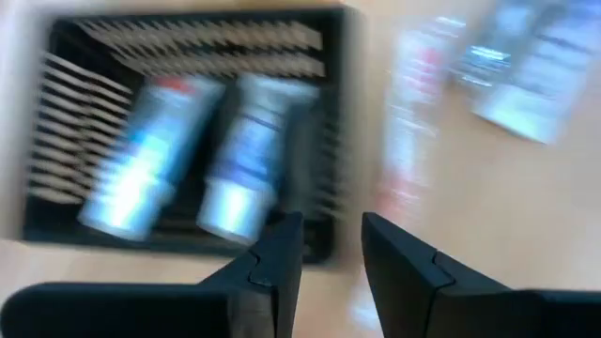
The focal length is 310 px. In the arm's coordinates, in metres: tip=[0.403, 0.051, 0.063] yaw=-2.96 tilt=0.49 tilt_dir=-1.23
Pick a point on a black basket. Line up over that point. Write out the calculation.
Black basket: pixel (188, 46)
Going straight down, the gripper lands at: (331, 222)
Error right in the image ≈ -0.074 m
Error up in the image ≈ 0.091 m
Image right, in the arm's axes = (cos(yaw), sin(yaw)) = (cos(-2.96), sin(-2.96)) = (-0.984, -0.181)
Image up, in the arm's axes = (-sin(yaw), cos(yaw)) = (0.181, -0.984)
Move = error right × image right + error up × image up = -0.074 × (-0.984, -0.181) + 0.091 × (0.181, -0.984) = (0.089, -0.076) m
Target = tip + move = (0.403, 0.051) + (0.089, -0.076) = (0.492, -0.025) m
Length of the move = √(0.089² + (-0.076)²) = 0.117 m
Lined up already (within 0.02 m)? 0.117 ≥ 0.02, so no
